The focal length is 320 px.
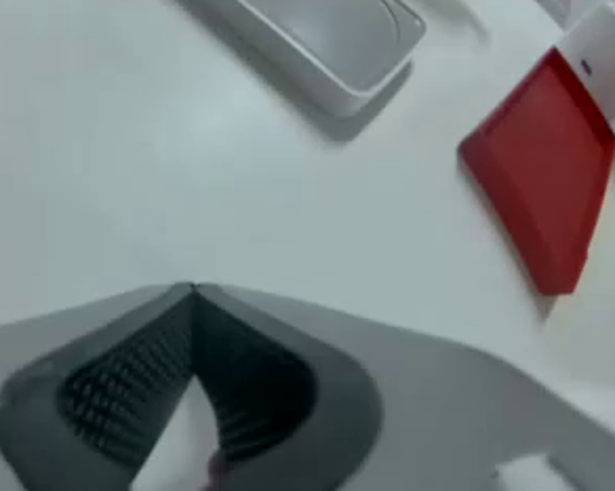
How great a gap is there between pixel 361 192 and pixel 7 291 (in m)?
0.165

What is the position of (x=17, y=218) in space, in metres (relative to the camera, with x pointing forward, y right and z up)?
(0.099, -0.118, 0.002)

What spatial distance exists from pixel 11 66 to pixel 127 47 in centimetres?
6.7

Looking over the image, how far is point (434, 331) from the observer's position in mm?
175

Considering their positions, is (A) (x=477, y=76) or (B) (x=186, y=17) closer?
(B) (x=186, y=17)

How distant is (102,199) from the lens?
0.115 m

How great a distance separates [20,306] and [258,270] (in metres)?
0.098

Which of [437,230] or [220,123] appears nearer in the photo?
[220,123]

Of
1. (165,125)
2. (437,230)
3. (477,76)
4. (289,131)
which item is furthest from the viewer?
(477,76)

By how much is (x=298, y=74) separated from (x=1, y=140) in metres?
0.155

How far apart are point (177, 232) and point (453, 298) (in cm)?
13.9

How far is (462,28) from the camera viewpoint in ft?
0.778

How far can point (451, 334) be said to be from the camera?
0.168m

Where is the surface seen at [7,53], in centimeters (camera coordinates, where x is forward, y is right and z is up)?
(9.6, -15.5, 9.2)

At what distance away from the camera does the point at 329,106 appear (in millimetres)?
157

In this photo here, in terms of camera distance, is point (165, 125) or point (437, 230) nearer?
point (165, 125)

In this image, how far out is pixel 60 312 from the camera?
114 millimetres

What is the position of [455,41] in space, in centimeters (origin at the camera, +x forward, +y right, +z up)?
(22.9, 13.2, 15.1)

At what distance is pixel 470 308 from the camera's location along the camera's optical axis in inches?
6.95

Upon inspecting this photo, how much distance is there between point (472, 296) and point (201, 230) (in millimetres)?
143

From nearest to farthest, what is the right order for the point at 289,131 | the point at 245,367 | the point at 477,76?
the point at 245,367 < the point at 289,131 < the point at 477,76

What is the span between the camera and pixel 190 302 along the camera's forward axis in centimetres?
10.7

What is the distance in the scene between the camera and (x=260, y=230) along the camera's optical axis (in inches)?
5.54
